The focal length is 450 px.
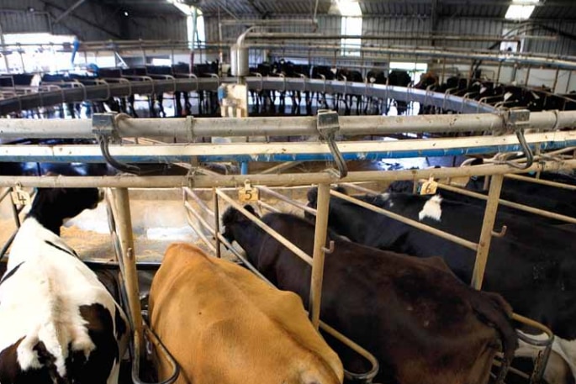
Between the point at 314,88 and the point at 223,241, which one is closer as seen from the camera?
the point at 223,241

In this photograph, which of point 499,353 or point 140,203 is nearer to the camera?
point 499,353

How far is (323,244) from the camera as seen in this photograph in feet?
5.60

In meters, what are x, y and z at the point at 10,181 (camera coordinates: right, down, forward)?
(-0.96, -0.04, 1.54)

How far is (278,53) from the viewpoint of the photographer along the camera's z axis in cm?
1789

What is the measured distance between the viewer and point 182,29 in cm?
2247

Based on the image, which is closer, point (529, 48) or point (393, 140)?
point (393, 140)

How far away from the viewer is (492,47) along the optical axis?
1777 centimetres

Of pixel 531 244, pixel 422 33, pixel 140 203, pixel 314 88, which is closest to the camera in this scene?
pixel 531 244

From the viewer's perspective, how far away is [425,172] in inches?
67.7

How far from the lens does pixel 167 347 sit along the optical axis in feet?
6.09

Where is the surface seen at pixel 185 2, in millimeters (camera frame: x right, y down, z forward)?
(-2937, -5440, 12781)

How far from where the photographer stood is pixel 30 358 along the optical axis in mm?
1569

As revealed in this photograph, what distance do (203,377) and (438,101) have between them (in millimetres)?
7171

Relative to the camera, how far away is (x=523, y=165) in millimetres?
1712

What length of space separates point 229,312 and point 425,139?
96 centimetres

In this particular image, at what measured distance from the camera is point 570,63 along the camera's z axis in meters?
6.55

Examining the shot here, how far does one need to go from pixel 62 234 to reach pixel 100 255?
685mm

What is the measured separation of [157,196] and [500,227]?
3741 millimetres

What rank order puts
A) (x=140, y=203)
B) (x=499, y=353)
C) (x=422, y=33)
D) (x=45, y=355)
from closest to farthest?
(x=45, y=355) → (x=499, y=353) → (x=140, y=203) → (x=422, y=33)

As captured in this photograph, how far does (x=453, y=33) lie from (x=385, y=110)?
8959mm

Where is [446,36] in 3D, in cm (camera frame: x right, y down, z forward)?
(330, -323, 926)

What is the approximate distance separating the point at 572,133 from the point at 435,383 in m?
1.17
